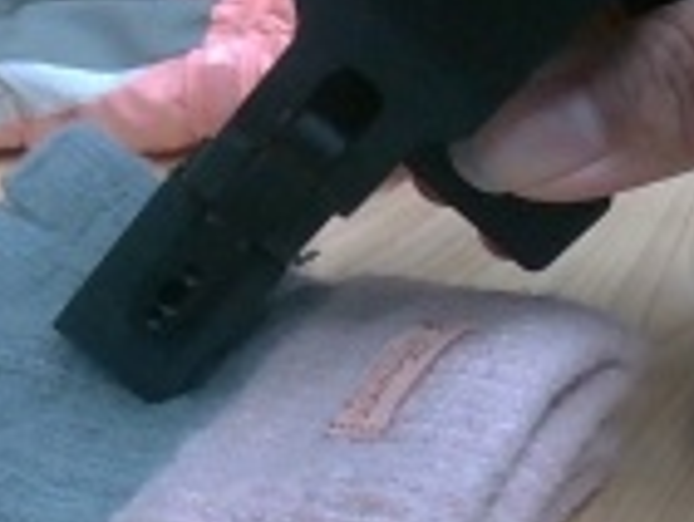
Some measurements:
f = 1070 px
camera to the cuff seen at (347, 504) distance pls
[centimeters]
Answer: Roughly 14.1 centimeters.
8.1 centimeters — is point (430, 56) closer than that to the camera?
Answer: No.
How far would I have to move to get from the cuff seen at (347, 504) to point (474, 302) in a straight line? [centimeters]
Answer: Roughly 5.2 centimeters.
